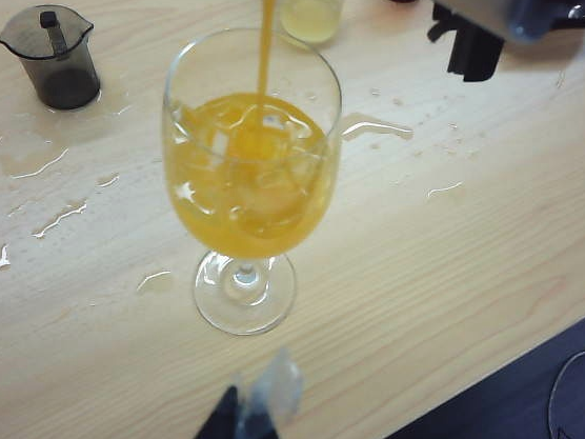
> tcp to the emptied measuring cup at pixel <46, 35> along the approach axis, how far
34.2cm
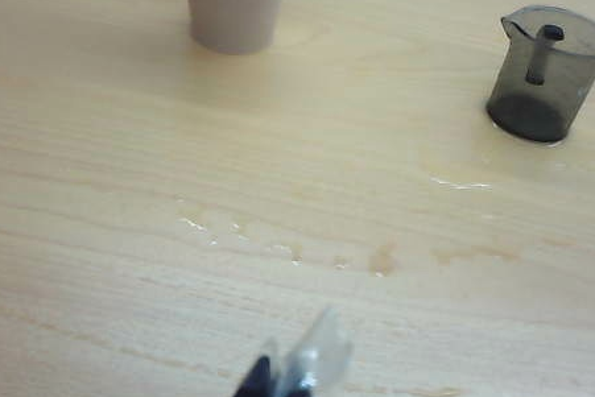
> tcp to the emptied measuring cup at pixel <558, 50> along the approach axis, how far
23.6cm
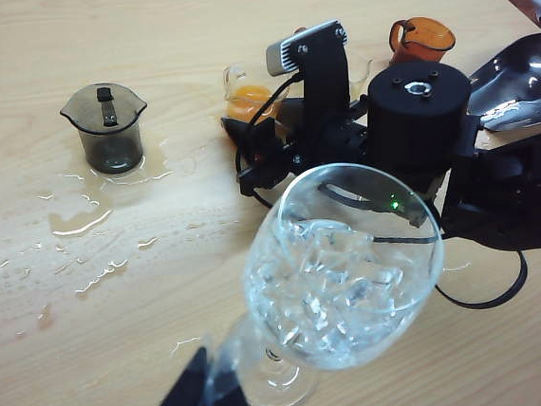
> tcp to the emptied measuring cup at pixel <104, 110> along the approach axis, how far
31.0cm
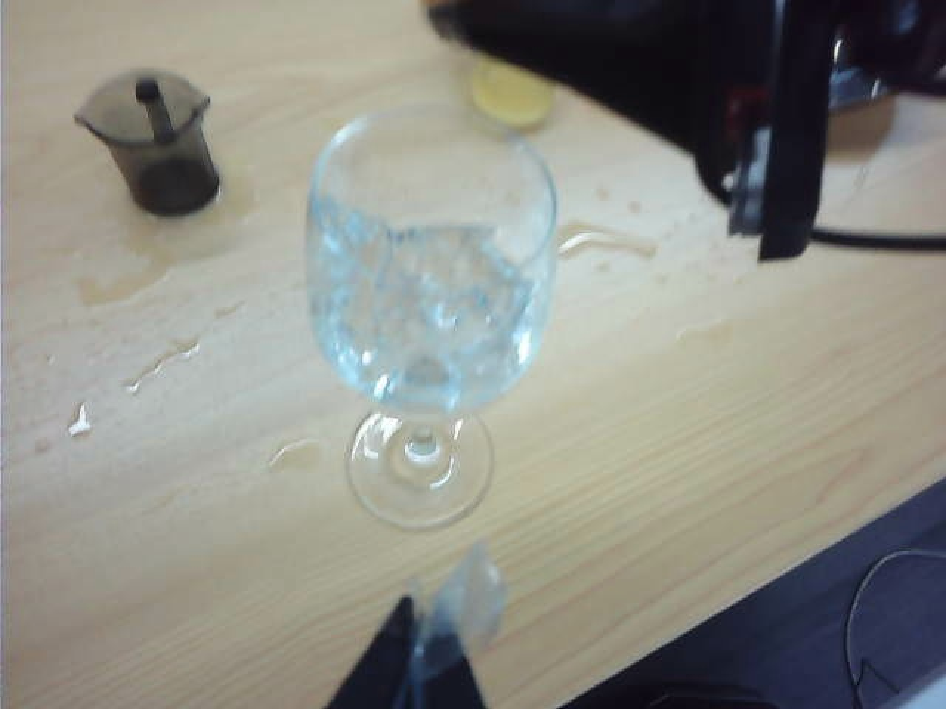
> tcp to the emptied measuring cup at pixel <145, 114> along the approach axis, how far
33.9cm
